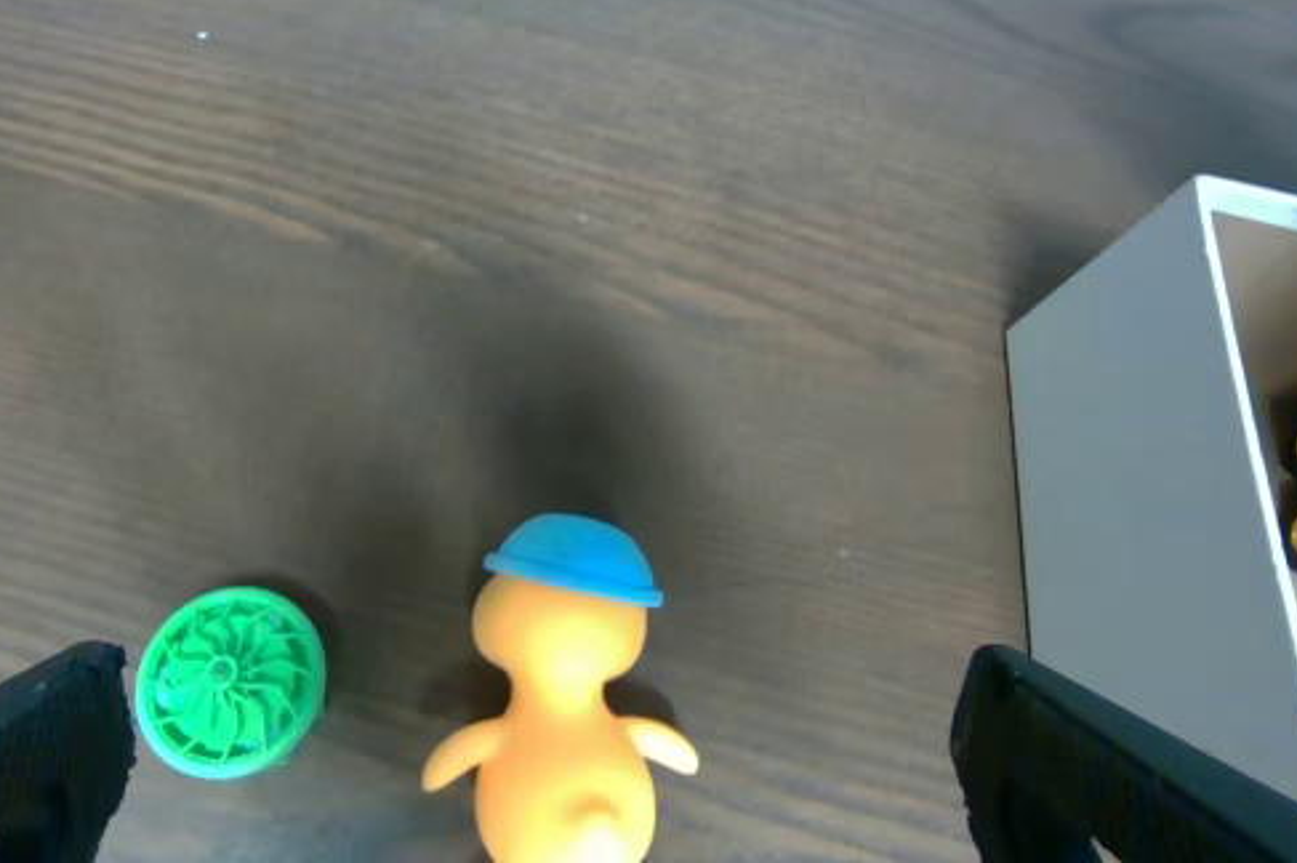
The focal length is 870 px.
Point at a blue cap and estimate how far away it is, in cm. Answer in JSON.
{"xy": [568, 552], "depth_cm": 25.0}
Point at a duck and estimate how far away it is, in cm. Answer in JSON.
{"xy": [557, 755], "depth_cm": 22.8}
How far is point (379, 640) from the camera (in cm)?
27.7
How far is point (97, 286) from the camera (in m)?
0.32
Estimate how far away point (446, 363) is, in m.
0.32
